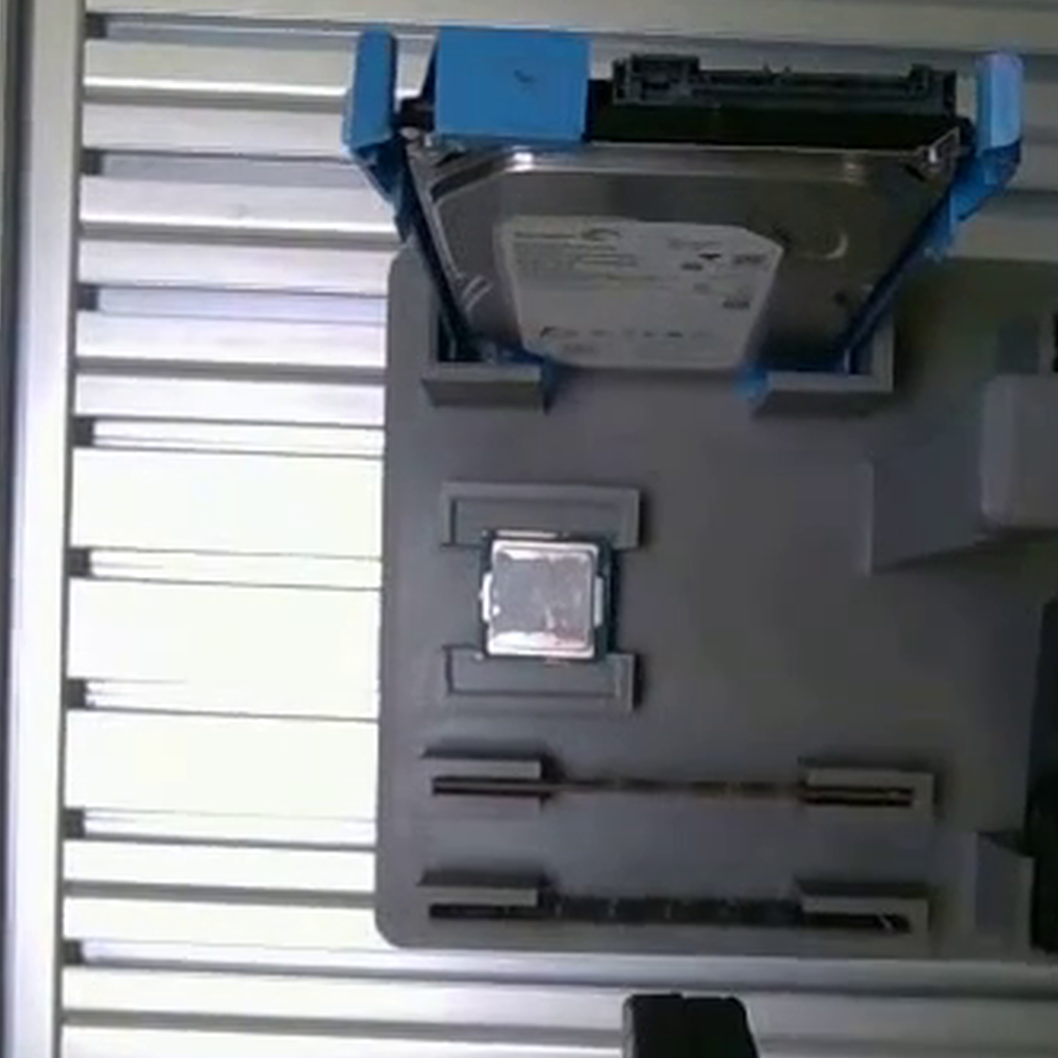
Question: Do you know how wide the processor chip at 541,583 is? Roughly is fine.
Answer: It measures about 0.04 m.

